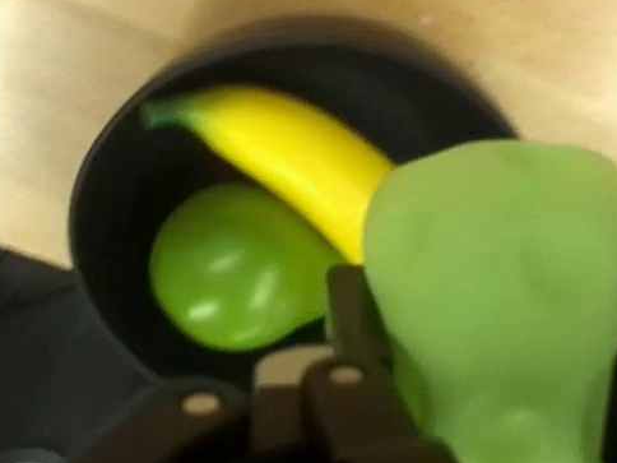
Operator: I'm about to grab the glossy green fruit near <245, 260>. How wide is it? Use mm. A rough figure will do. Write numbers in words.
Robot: Sixty-six millimetres
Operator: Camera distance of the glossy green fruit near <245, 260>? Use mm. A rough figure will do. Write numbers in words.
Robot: Three hundred fifty-one millimetres
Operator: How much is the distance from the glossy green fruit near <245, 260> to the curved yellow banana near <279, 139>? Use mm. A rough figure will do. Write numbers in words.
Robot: Forty-eight millimetres
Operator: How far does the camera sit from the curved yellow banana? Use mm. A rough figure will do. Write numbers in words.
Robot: Three hundred thirty-one millimetres
